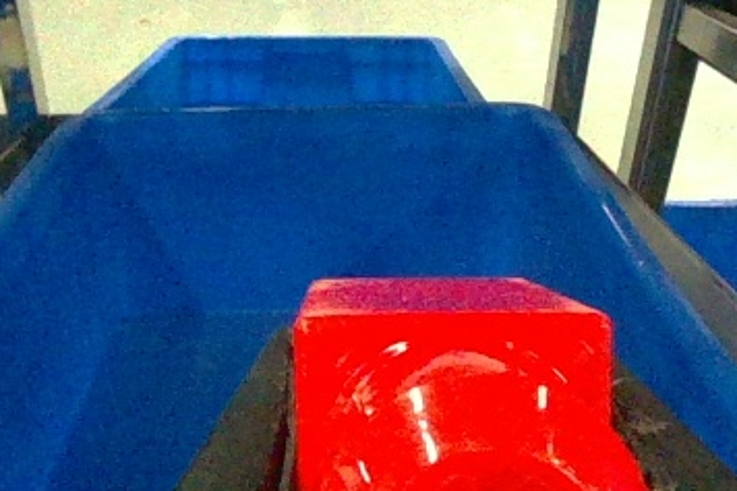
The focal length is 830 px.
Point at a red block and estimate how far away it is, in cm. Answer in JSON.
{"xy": [460, 467], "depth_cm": 6.4}
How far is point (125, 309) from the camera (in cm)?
59.9
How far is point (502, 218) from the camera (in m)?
0.610
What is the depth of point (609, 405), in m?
0.077
